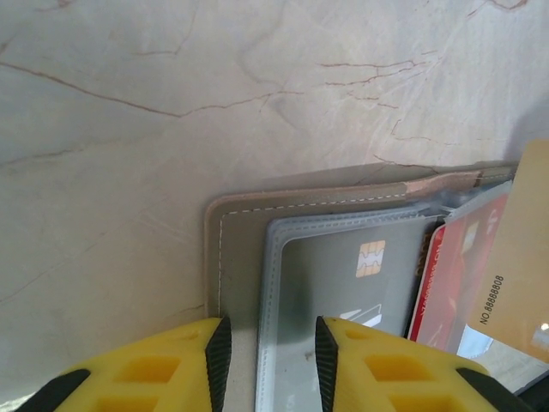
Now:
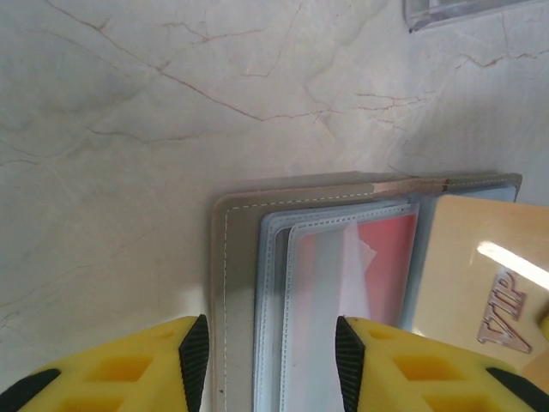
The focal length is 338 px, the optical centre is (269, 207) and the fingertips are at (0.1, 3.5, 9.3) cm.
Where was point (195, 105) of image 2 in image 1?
[66, 105]
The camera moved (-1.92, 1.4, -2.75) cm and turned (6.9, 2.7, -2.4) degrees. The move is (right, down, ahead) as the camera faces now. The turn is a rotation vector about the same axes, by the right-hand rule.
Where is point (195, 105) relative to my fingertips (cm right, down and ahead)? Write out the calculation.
In image 1: (66, 105)
Lens distortion: small
With the camera's turn undone = (66, 105) rotated by (-6.9, -2.7, 2.4) degrees = (54, 137)
Shift in x = 54 - 195 = -141 px
Pixels from centre = 54 - 269 = -215 px
Depth = (focal length * move right - pixels from centre * move ahead) / shift = (338 * (-1.92) - (-215) * (-2.75)) / (-141) = (-648.96 - 591.25) / (-141) = -1240.21 / (-141) = 8.8 cm
Right of the camera = (x - centre x) * depth / focal length = (195 - 269) * 8.8 / 338 = -1.9 cm
Down from the camera = (y - centre y) * depth / focal length = (105 - 207) * 8.8 / 338 = -2.7 cm
From the fingertips = (right, down, depth) - fingertips = (-1.9, -2.7, 8.8) - (0.1, 3.5, 9.3) = (-2.0, -6.2, -0.5) cm
Between the fingers? no
